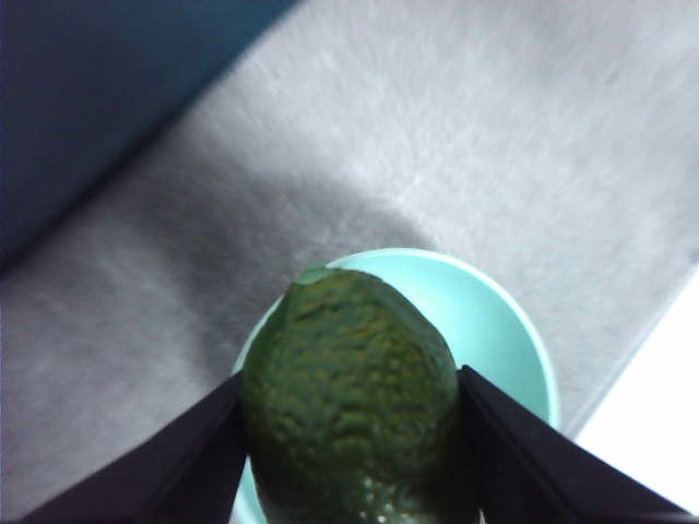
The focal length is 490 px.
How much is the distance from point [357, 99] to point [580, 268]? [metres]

Approximately 0.142 m.

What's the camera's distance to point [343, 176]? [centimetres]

Approximately 23.3 cm.

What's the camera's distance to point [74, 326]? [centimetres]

Approximately 20.4 cm.

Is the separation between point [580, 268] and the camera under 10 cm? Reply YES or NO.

NO.

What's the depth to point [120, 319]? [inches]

Approximately 8.2 in.

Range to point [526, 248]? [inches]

Approximately 9.9 in.

